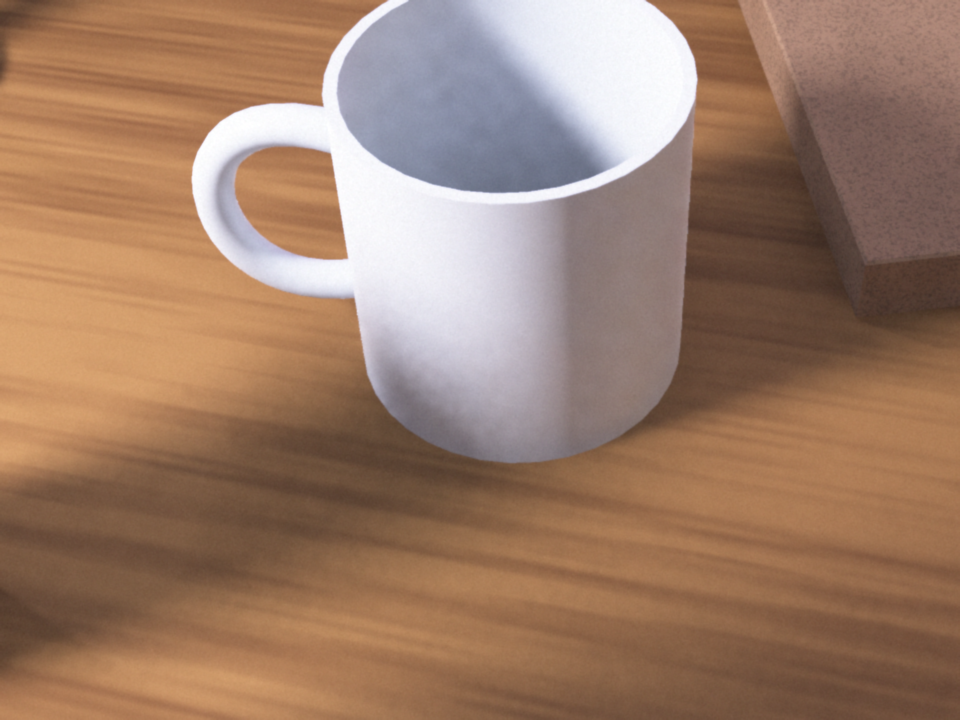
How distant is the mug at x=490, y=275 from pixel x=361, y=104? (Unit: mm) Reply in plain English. The distance of pixel x=361, y=104 from the mug at x=490, y=275 is about 63 mm.
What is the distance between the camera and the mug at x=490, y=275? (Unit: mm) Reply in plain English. The estimated depth of the mug at x=490, y=275 from the camera is 334 mm.
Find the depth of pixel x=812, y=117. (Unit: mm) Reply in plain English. The estimated depth of pixel x=812, y=117 from the camera is 430 mm.
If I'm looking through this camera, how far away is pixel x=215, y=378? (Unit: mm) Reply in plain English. The camera sees pixel x=215, y=378 at a depth of 405 mm.
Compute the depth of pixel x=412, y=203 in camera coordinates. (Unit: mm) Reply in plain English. The camera depth at pixel x=412, y=203 is 325 mm.
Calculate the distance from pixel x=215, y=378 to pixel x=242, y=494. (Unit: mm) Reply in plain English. The distance of pixel x=215, y=378 from pixel x=242, y=494 is about 39 mm.
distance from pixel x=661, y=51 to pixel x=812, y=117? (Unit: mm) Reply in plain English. The distance separating pixel x=661, y=51 and pixel x=812, y=117 is roughly 87 mm.
